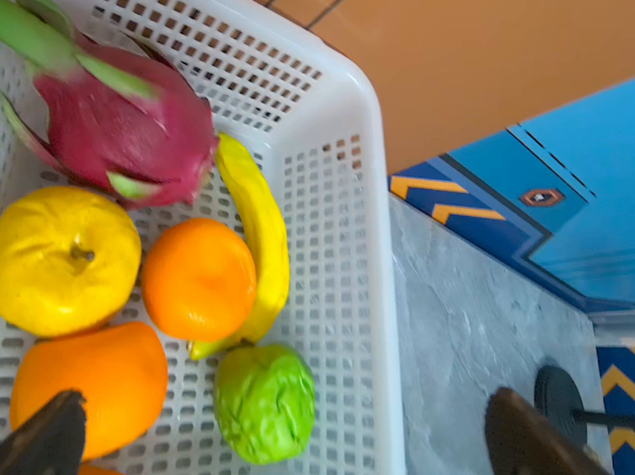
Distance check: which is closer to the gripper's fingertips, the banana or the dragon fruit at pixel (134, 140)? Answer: The dragon fruit.
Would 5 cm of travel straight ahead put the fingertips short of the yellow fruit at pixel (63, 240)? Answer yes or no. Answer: Yes.
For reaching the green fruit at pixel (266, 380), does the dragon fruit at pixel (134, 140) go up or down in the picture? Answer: Down.
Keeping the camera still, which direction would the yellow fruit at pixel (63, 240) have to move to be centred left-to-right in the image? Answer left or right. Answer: Right.
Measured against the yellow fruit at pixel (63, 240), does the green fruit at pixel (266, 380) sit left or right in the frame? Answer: Right.
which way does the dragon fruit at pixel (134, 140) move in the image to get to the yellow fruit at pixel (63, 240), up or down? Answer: Down.
